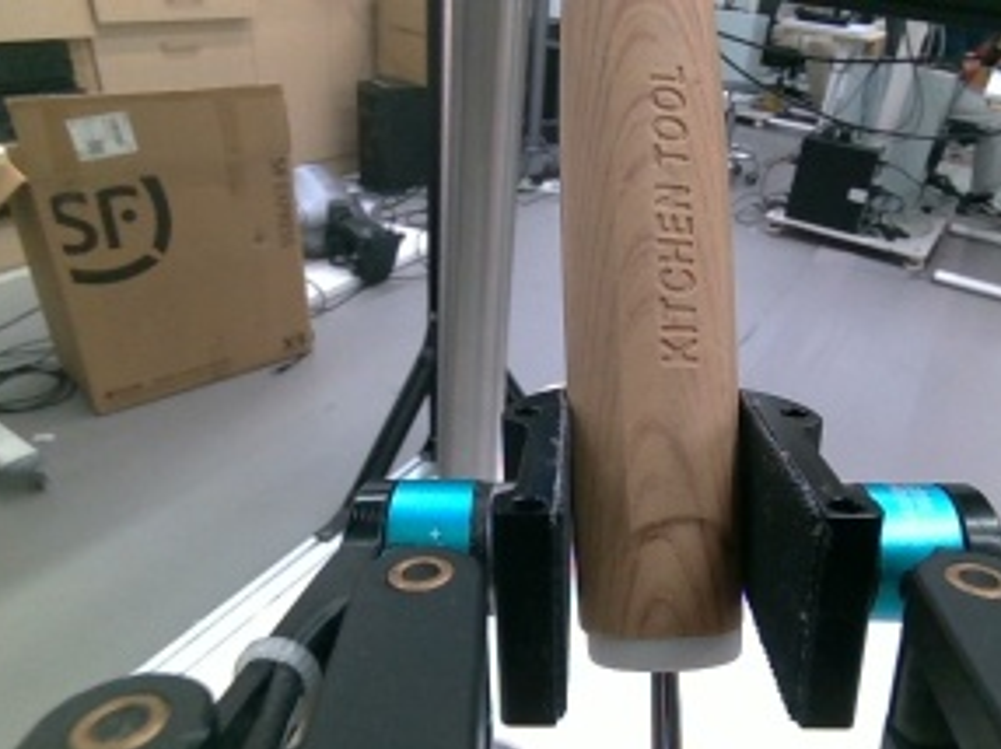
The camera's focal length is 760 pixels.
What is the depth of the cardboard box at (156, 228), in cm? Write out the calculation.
Actual size ≈ 66.8 cm
Edge pixels: (141, 95), (175, 391)
Size in pixels = √((175 - 141)² + (391 - 95)²) = 298 px
Distance from the camera = focal length × actual size / size in pixels = 760 × 66.8 / 298 = 170.4 cm
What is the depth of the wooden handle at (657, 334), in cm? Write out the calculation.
Actual size ≈ 2.1 cm
Edge pixels: (570, 338), (734, 331)
Size in pixels = √((734 - 570)² + (338 - 331)²) = 164 px
Distance from the camera = focal length × actual size / size in pixels = 760 × 2.1 / 164 = 9.7 cm
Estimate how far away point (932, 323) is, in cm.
271.0
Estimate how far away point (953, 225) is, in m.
3.649
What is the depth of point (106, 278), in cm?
161.6
